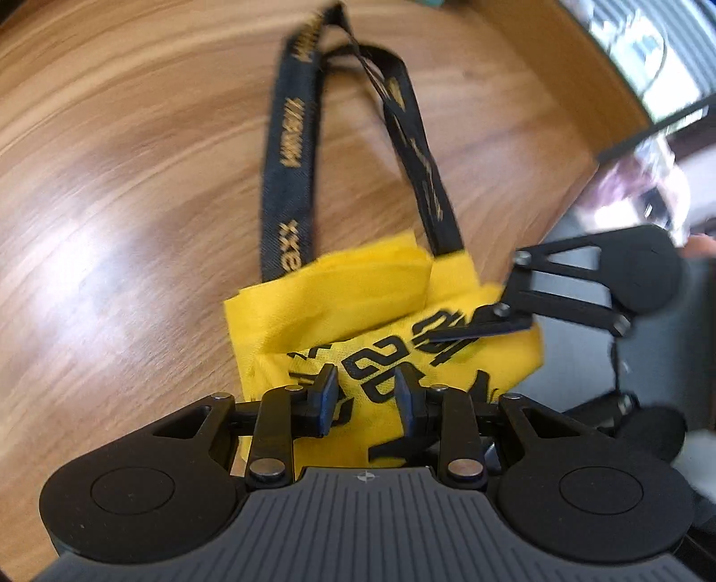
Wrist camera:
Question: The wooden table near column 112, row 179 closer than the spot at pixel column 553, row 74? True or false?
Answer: True.

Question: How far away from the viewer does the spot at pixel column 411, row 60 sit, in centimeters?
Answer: 30 cm.

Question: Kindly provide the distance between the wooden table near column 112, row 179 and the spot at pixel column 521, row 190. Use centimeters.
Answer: 36 cm.

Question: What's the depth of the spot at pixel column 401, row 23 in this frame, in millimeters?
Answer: 314 mm.

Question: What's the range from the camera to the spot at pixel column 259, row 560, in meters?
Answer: 0.04 m.

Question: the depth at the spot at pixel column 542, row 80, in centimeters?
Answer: 45 cm.

